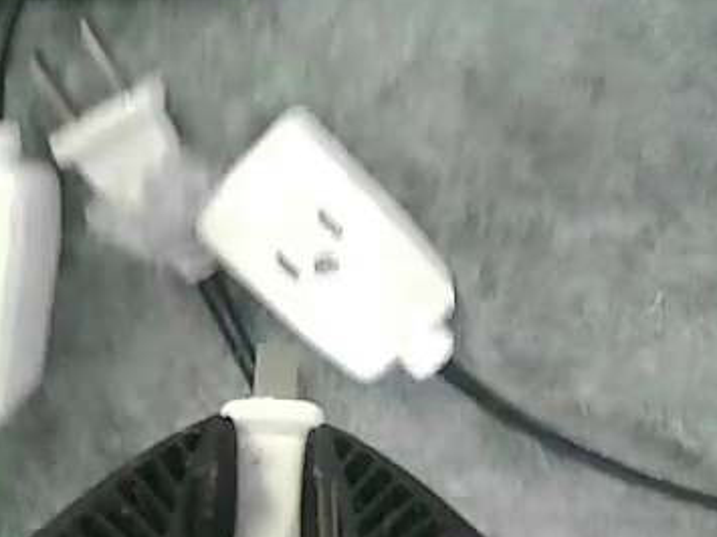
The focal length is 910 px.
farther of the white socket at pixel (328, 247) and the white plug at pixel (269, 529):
The white socket
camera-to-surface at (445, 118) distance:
19.0 centimeters
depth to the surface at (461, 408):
21.0 centimeters
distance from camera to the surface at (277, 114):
18.9 centimeters
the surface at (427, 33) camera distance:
18.5 centimeters
